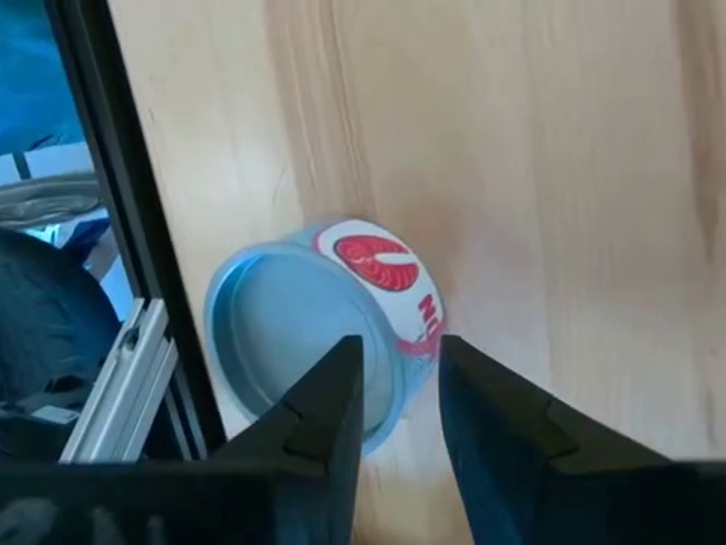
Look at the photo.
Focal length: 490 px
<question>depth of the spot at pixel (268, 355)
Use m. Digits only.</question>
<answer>0.15</answer>
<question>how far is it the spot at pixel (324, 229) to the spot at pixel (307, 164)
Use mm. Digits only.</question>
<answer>27</answer>
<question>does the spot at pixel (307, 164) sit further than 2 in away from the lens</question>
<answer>yes</answer>
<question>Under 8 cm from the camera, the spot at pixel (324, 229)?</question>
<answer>no</answer>
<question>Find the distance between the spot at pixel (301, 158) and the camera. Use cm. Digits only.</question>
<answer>15</answer>
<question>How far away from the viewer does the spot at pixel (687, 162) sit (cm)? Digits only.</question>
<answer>10</answer>
